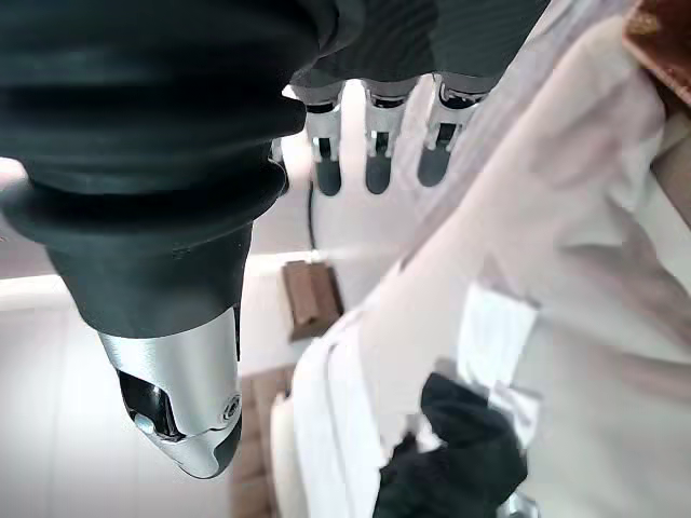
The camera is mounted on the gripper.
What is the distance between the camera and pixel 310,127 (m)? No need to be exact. roughly 0.14 meters
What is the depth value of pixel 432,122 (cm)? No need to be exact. roughly 15 centimeters
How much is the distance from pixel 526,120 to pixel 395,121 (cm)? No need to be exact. roughly 46 centimeters
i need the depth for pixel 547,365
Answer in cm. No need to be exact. roughly 40 centimeters
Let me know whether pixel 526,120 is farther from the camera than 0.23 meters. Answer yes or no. yes
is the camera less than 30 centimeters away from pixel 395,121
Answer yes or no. yes
